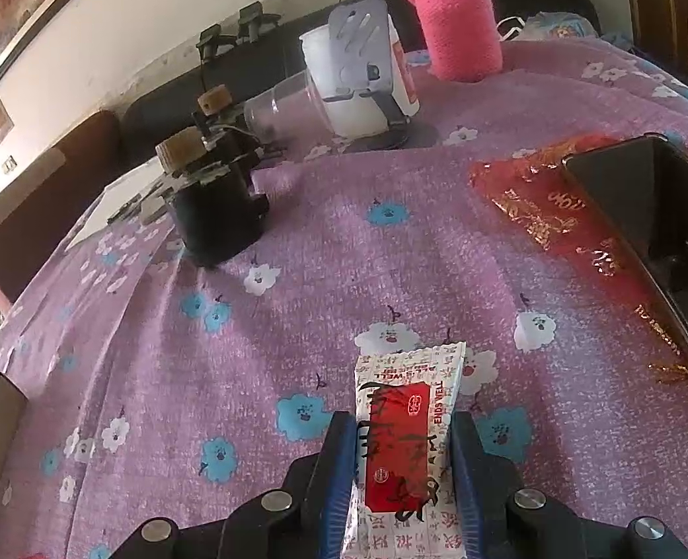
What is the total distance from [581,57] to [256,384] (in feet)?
1.392

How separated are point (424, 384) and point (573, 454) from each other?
0.055 meters

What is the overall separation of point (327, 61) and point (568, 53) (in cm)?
26.1

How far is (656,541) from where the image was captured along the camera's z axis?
4.9cm

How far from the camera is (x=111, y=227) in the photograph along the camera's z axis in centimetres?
49.4

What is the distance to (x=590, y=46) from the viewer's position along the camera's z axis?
34.5 centimetres

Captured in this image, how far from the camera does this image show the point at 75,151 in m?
1.416

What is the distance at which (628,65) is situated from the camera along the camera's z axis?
282mm

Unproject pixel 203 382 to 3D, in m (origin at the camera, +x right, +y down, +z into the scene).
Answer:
(-0.075, 0.052, 0.201)

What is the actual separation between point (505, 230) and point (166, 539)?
0.184 m

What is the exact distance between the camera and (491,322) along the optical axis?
0.155m

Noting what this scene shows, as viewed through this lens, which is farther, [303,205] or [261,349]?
[303,205]

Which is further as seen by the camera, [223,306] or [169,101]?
[169,101]

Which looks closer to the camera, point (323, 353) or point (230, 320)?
point (323, 353)

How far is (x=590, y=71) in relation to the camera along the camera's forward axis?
0.296 m

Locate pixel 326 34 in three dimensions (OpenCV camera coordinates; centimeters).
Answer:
(-2.0, -20.1, 29.1)

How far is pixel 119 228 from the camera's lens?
47.6 cm

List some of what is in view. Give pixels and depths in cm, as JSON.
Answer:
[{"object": "white-and-red foil snack sachet", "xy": [405, 458], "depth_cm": 11.1}]
